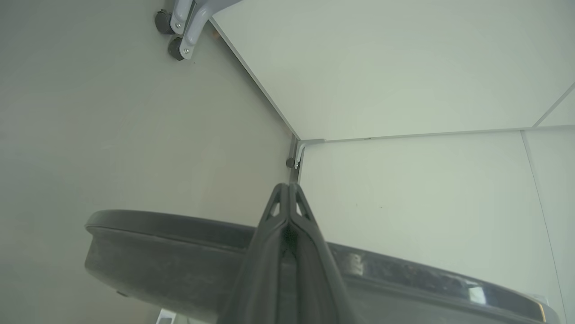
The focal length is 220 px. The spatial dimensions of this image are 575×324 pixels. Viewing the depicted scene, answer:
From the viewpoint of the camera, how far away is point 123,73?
1.659 feet

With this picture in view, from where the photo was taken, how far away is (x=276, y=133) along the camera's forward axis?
1.203 metres

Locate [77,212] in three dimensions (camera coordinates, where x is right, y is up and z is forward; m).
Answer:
(-0.418, -0.109, 0.415)

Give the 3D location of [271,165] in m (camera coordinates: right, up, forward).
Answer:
(-0.086, -0.042, 1.119)

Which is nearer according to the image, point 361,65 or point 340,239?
point 361,65

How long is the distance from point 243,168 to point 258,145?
160 mm

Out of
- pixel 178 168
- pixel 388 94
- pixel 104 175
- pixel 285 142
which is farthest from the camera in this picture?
pixel 285 142

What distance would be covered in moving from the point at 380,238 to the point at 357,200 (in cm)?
18.2

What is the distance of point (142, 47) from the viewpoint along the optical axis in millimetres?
552

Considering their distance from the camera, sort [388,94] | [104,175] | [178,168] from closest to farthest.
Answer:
[104,175] → [178,168] → [388,94]

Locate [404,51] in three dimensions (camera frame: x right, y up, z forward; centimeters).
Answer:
(36.5, 33.4, 68.0)

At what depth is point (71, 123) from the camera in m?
0.414

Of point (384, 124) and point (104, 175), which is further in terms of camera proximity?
point (384, 124)

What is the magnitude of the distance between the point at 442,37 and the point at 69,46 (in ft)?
3.001

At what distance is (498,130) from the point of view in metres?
0.877

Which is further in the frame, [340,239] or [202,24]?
[340,239]

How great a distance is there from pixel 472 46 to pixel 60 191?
3.468ft

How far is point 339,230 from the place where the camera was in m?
0.973

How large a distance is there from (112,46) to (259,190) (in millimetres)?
722

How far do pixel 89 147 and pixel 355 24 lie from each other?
0.757m

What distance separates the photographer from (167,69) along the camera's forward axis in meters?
0.616

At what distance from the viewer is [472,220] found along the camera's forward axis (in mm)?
797

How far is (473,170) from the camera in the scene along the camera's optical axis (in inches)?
33.96
